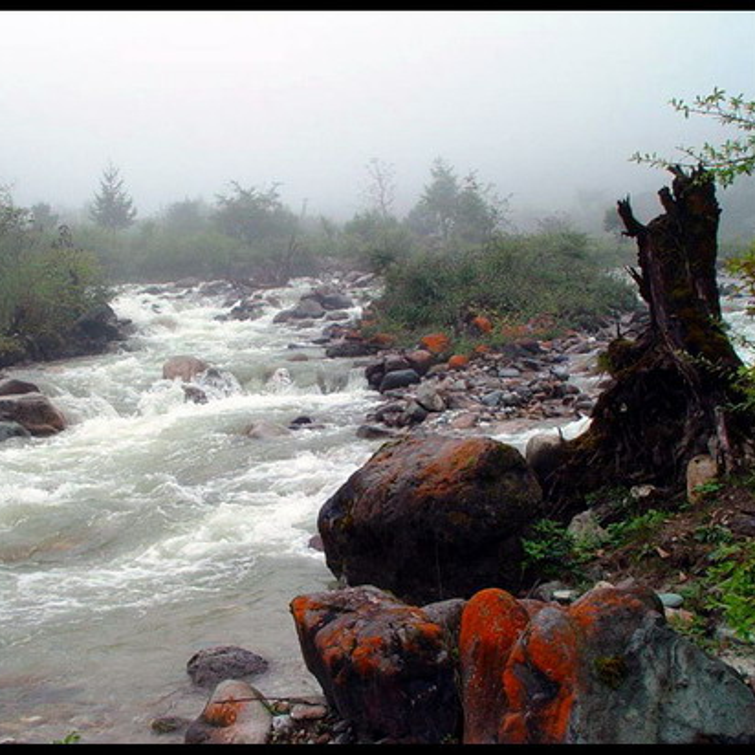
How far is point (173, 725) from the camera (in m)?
4.262
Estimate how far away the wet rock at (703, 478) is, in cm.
481.6
